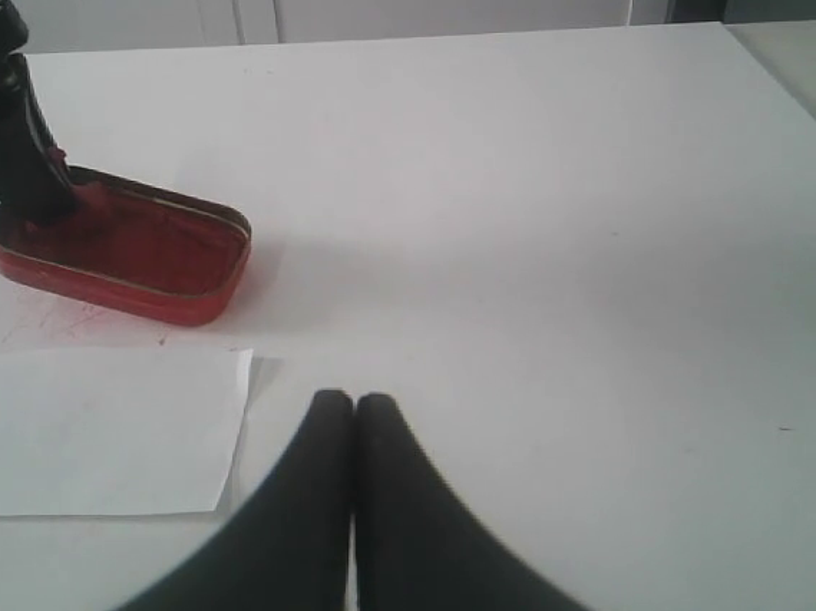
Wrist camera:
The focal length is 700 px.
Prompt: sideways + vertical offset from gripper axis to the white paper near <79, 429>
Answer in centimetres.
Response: The gripper should go 12.8 centimetres left and 12.3 centimetres down.

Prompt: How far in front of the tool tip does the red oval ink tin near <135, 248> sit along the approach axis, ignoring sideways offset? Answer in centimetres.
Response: That'd be 27.6 centimetres.

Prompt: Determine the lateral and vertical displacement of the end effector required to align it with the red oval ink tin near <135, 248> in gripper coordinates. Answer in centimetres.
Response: You'd move 12.0 centimetres left and 6.4 centimetres down.

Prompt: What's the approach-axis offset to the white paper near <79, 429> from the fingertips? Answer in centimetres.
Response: Around 18.7 centimetres forward.

